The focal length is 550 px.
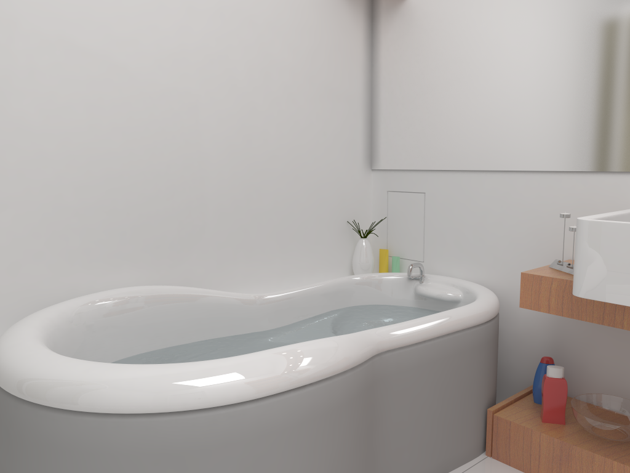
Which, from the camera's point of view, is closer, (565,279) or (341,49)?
(565,279)

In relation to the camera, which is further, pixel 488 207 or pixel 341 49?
pixel 341 49

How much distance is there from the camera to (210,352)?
190 centimetres

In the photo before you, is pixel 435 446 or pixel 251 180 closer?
pixel 435 446

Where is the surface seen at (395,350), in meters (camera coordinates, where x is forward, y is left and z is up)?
(1.70, -0.25, -0.35)

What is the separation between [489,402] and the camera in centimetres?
204

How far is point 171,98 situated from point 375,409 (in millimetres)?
1338

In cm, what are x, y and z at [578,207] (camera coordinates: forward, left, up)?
(204, -98, 11)

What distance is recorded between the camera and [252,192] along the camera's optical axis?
235cm

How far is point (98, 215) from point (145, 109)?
42 cm

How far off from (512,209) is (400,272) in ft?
2.27

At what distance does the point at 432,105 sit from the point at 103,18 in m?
1.41

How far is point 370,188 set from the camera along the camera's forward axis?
2.82 m

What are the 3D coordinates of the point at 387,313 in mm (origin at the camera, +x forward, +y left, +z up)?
(2366, -316, -332)

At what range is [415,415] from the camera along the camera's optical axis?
1775 mm

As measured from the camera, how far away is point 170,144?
6.83ft

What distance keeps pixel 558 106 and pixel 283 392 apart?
60.3 inches

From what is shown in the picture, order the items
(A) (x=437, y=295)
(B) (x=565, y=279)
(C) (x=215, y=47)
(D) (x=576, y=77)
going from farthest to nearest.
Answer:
1. (A) (x=437, y=295)
2. (C) (x=215, y=47)
3. (D) (x=576, y=77)
4. (B) (x=565, y=279)

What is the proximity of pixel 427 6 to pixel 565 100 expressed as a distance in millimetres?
798

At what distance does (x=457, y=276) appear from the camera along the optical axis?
2.48m

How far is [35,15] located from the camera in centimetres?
174

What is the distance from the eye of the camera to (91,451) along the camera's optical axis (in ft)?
3.70

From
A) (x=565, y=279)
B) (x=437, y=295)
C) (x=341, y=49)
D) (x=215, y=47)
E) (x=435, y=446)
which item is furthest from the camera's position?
(x=341, y=49)
